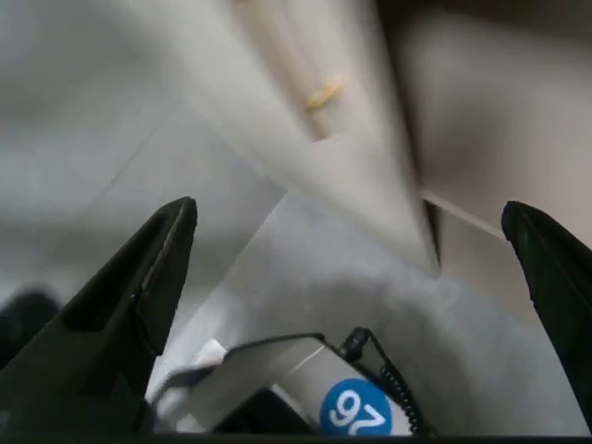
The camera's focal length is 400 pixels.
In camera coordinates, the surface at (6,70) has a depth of 466 millimetres.
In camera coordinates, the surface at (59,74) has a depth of 502 millimetres.
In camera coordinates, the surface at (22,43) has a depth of 462 millimetres.
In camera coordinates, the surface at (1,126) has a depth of 489 millimetres.
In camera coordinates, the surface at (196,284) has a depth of 883 millimetres.
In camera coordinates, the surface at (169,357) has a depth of 911 millimetres.
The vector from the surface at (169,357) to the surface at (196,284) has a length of 182 millimetres.
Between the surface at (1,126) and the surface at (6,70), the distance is 65 millimetres.
